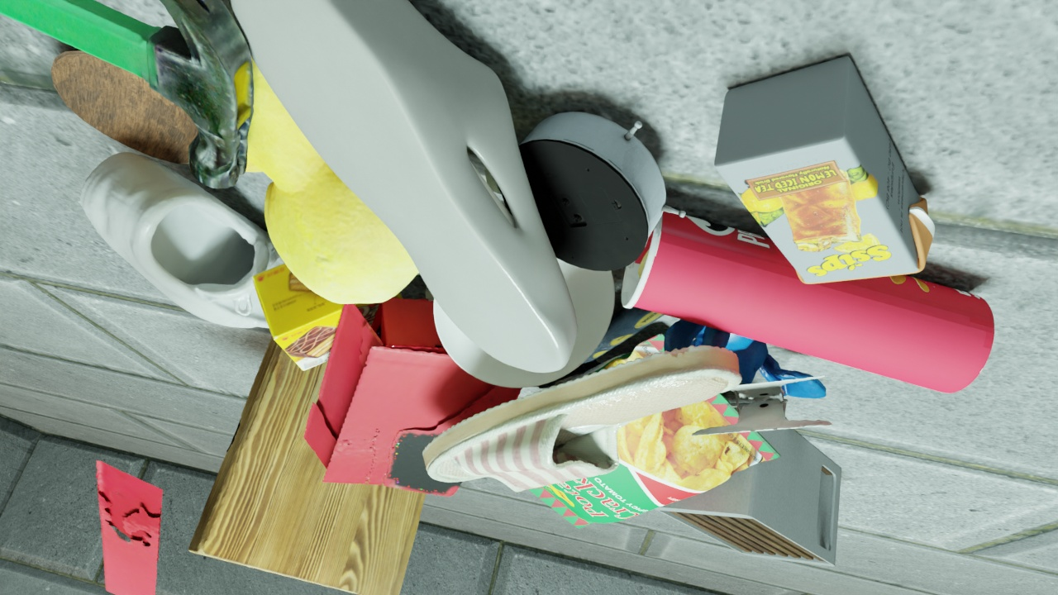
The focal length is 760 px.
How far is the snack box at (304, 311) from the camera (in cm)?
63.9
